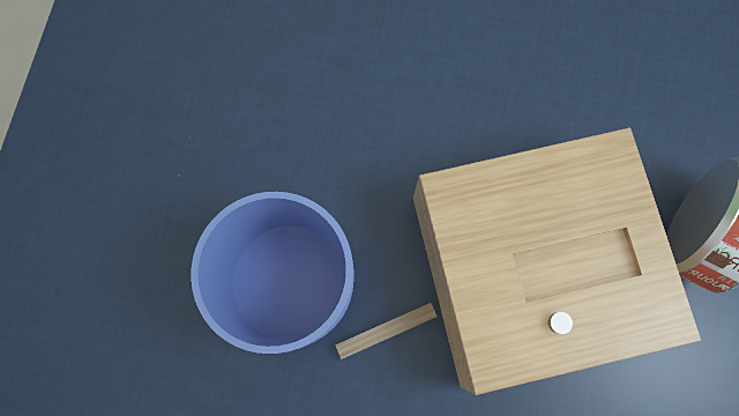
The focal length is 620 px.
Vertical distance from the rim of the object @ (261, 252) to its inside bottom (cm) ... 7.8
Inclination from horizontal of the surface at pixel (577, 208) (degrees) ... 0
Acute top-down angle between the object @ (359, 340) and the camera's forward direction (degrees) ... 68
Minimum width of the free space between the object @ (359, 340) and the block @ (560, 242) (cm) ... 0.5
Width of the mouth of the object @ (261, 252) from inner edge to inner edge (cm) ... 8.5
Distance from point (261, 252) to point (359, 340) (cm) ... 9.2
